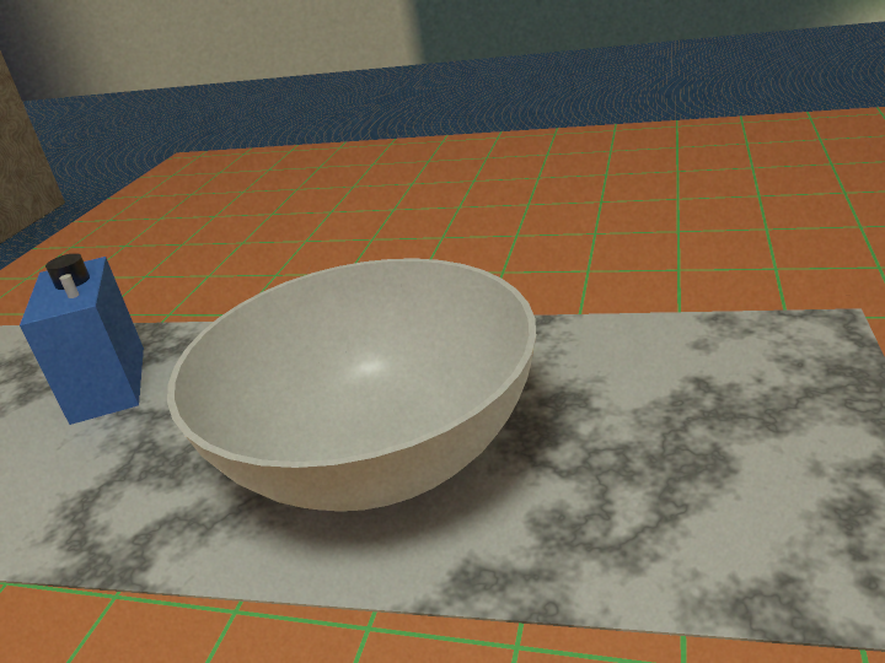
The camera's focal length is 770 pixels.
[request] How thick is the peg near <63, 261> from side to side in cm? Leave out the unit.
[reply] 2
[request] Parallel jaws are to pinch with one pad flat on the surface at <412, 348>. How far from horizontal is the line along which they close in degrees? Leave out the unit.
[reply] 42
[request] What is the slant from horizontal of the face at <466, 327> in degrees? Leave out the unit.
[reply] 58
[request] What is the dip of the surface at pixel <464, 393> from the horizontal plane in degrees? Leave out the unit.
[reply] 39
